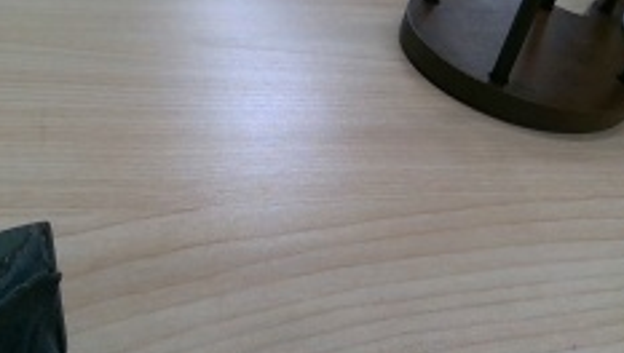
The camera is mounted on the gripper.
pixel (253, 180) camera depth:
7.0 in.
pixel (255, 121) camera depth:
7.9 in.
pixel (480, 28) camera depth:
10.5 in.
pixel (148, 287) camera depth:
5.6 in.
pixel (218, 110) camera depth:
7.9 in.
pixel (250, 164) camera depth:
7.3 in.
